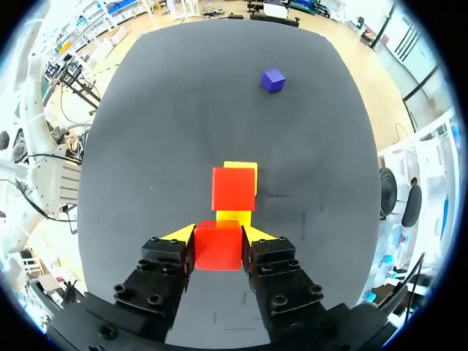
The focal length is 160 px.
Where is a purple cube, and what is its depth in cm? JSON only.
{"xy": [273, 80], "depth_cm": 22.4}
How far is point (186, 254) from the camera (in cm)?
6.8
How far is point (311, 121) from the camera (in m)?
0.236
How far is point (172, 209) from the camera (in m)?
0.221
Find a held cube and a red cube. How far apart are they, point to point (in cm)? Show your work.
Held cube: pixel (217, 247), depth ≈ 8.9 cm
Red cube: pixel (235, 189), depth ≈ 10.6 cm
Offset in the image plane ≈ 3.7 cm
Depth offset = 10.6 − 8.9 = 1.7 cm
Straight-line distance = √(offset in the image plane² + depth offset²) = √(3.7² + 1.7²) = 4.1 cm
